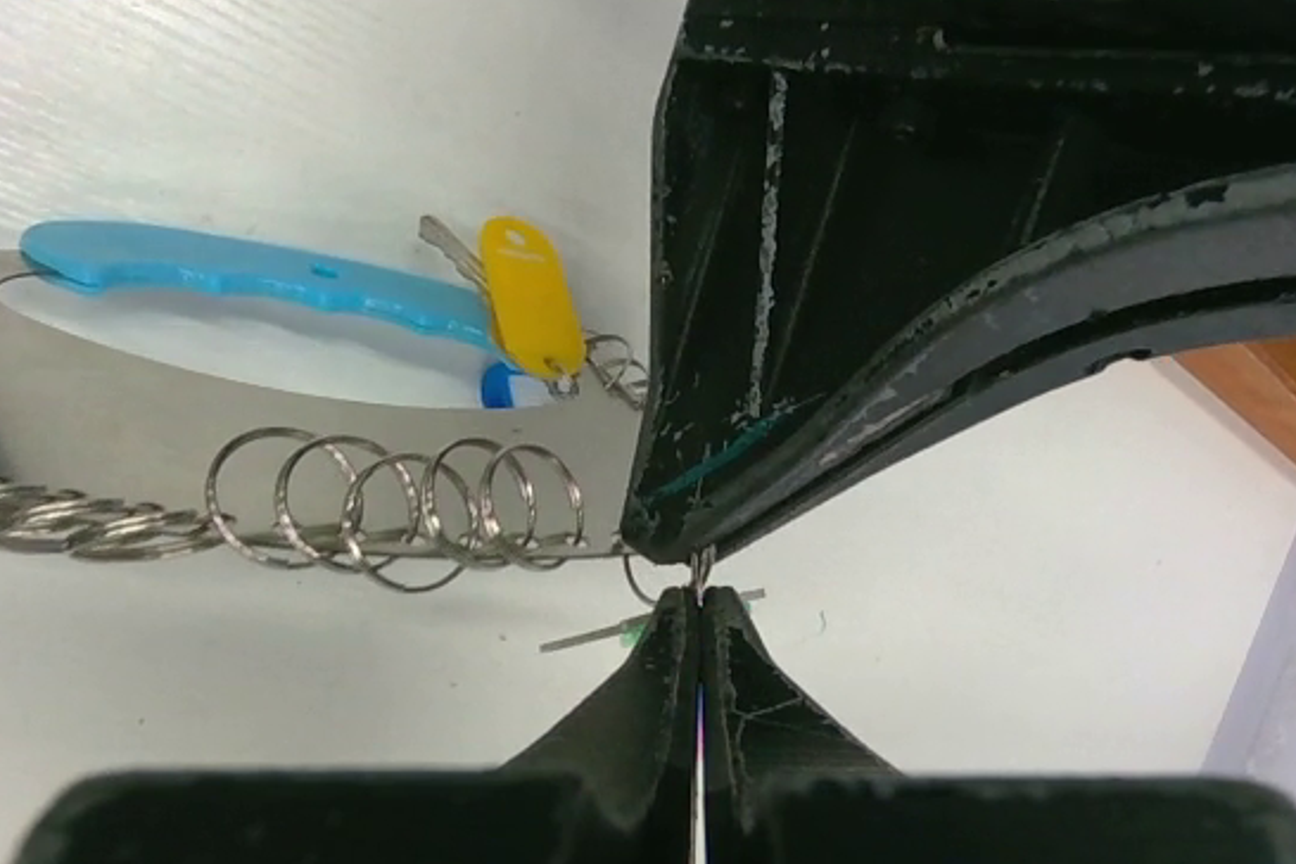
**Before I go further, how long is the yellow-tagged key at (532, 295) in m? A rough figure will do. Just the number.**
0.05

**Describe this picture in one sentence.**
Black gripper jaws are closed near a grey plate strung with metal rings, with a light blue handle and a key with a yellow tag nearby and another black gripper-like part reaching in from the upper right.

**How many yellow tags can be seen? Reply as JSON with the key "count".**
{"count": 1}

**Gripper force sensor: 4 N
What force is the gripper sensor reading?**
The gripper force sensor reads 4 N.

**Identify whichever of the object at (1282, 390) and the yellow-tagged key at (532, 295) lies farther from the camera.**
object at (1282, 390)

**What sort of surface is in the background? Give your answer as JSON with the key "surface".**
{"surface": "plain white surface"}

